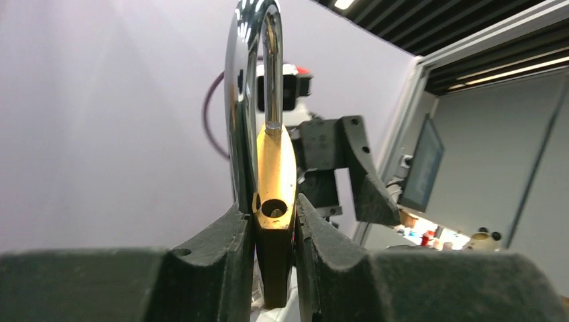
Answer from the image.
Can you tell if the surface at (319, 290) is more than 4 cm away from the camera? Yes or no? yes
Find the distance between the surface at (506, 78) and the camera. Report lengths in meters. Somewhere near 3.051 m.
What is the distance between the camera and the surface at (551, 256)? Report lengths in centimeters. Close to 214.5 cm.
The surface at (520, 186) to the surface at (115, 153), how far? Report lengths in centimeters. Best guess: 314.7 cm.
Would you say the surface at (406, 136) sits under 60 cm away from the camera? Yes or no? no
